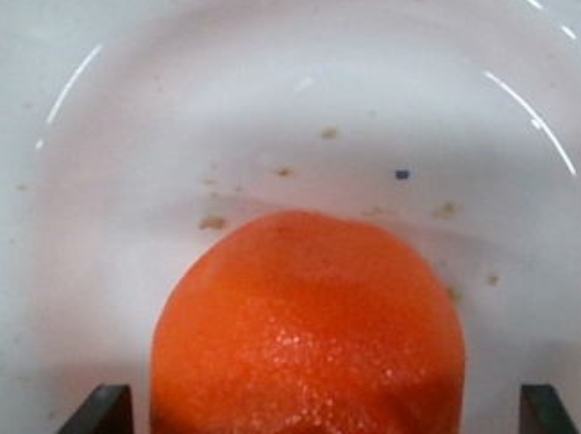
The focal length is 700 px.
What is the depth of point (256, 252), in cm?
14.4
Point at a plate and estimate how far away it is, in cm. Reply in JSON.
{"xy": [383, 13], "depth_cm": 16.8}
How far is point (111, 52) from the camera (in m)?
0.164
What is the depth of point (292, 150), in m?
0.180
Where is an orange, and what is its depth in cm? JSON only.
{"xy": [306, 365], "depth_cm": 13.1}
